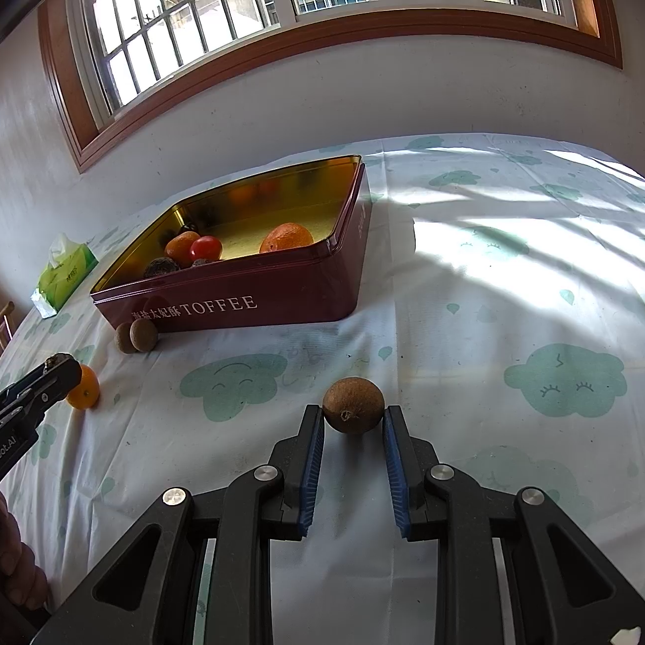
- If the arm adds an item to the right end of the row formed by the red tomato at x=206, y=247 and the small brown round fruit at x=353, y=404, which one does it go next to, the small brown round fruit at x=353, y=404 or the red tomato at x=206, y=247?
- The small brown round fruit
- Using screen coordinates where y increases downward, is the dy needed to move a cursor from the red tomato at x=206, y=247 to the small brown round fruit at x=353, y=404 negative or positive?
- Positive
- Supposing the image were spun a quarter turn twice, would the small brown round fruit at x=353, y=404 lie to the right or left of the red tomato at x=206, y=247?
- Left
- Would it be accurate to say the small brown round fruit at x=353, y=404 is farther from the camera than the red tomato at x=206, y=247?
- No
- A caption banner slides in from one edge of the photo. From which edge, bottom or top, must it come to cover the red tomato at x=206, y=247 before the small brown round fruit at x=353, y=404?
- Top
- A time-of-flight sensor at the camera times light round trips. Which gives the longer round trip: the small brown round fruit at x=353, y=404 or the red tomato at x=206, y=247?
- The red tomato
